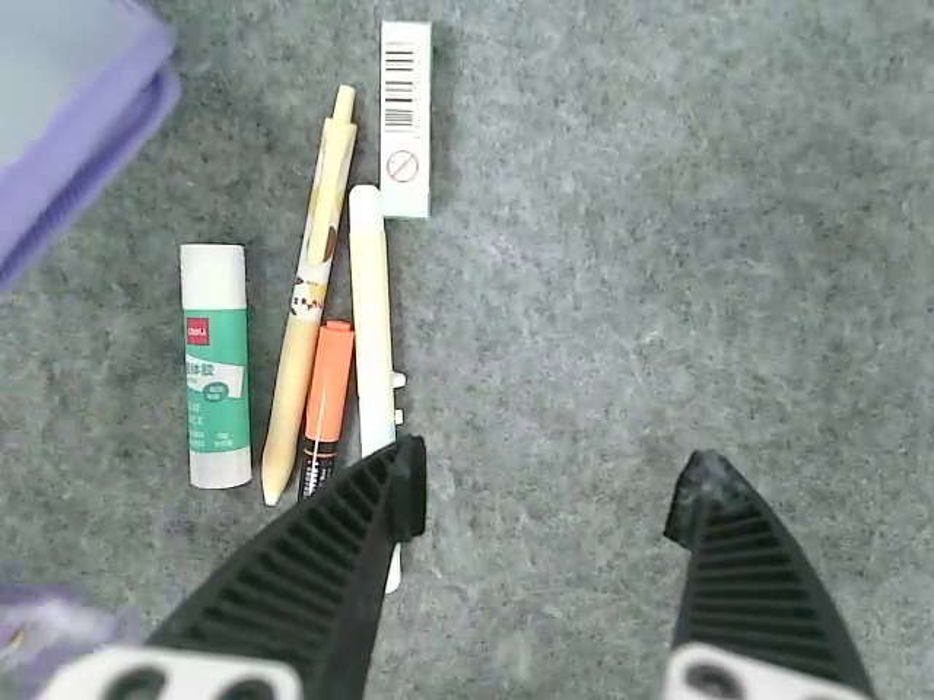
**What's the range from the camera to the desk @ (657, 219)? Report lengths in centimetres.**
It's roughly 23.0 cm from the lens.

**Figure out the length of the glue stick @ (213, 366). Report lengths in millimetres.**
Around 82 mm long.

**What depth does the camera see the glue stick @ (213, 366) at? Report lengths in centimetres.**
The depth is 21.7 cm.

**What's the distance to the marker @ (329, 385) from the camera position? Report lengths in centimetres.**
Roughly 22.4 cm from the viewpoint.

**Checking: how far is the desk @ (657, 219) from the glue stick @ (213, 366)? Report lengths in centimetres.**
Straight line: 15.9 cm.

